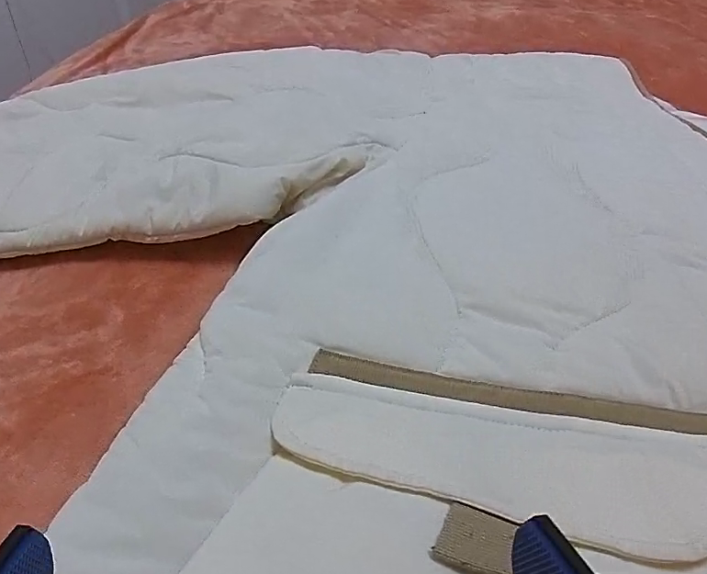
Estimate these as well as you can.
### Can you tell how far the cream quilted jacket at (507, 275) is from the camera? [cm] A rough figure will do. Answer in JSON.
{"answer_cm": 22}

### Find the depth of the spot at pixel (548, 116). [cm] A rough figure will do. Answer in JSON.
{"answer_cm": 32}

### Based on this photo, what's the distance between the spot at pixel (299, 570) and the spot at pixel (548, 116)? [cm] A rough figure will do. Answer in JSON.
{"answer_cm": 29}

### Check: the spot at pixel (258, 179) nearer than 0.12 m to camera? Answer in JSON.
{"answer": false}

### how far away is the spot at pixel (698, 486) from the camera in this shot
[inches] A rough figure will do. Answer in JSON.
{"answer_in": 6}

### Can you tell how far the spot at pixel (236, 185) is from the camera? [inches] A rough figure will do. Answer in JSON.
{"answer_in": 10}

